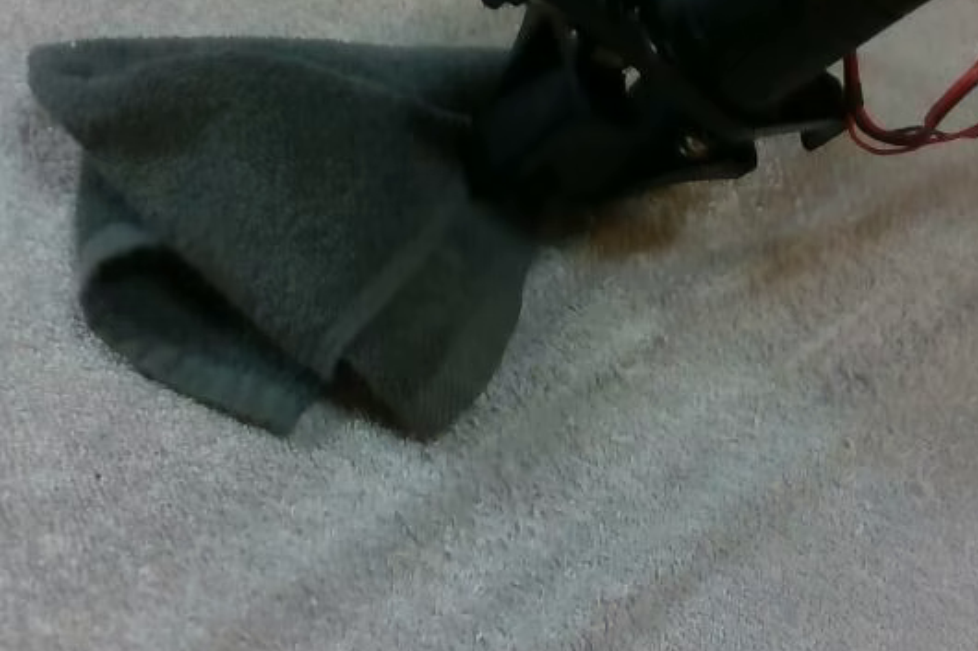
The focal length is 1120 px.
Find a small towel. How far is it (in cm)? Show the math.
Pixel: (285, 236)
Endpoints: (78, 237), (532, 237)
Size in the image = 532 − 78 = 454 px
Physical size ≈ 14.0 cm
Distance from the camera = focal length × physical size ÷ size in the image = 1120 × 14.0 ÷ 454 = 34.5 cm
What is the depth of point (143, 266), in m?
0.341
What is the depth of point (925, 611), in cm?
36.4
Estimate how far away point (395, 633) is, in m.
0.315
